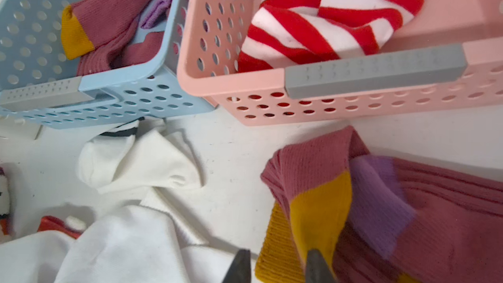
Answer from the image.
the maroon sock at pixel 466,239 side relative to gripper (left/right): Right.
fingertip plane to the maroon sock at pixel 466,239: 0.029 metres.
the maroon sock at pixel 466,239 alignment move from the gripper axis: Right by 0.094 metres and down by 0.022 metres.
